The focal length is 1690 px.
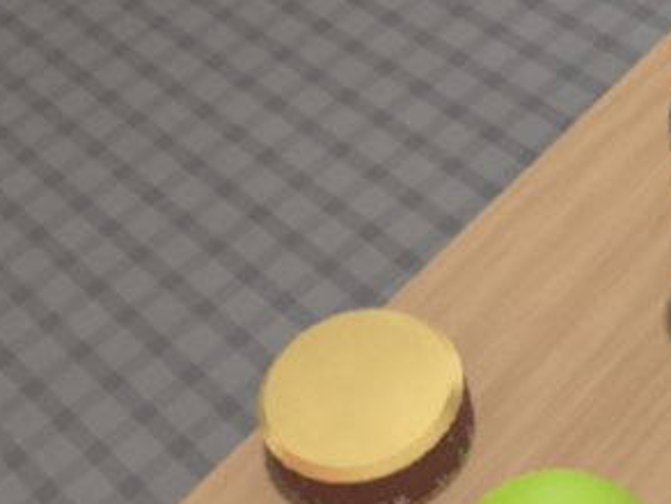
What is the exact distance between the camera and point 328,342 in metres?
0.698

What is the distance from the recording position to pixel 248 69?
879 millimetres

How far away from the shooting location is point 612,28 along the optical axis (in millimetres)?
835

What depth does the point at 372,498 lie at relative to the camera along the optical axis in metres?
0.664

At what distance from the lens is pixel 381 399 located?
0.673 meters

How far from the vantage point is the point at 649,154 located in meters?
0.772

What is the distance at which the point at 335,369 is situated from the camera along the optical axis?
0.688 meters

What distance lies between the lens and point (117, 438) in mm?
738

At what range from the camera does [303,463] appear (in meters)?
0.663
